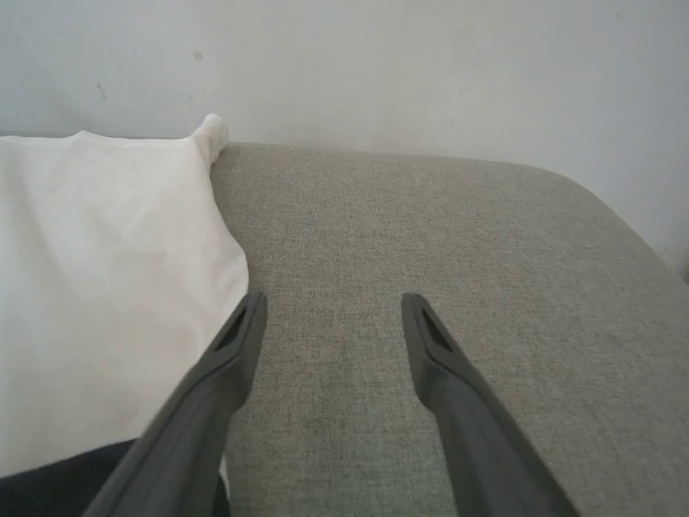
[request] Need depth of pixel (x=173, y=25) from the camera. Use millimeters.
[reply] It's about 367mm away.
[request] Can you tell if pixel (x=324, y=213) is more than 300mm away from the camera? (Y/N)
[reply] N.
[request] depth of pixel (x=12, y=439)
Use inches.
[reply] I'd say 4.5in.
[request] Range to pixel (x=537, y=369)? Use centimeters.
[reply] Around 17.5cm.
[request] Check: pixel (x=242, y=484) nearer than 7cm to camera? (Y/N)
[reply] N.
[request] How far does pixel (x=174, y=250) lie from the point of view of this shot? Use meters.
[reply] 0.190m from the camera.
